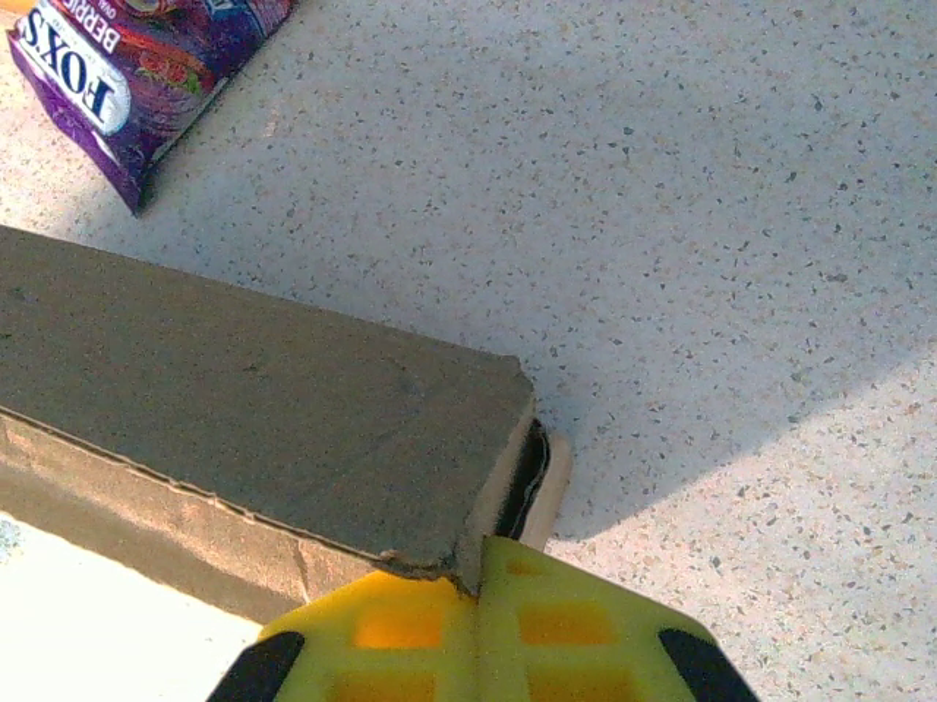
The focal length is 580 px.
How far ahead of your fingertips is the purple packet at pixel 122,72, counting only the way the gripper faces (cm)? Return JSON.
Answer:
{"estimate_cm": 25.1}
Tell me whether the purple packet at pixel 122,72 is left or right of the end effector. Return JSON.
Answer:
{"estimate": "left"}
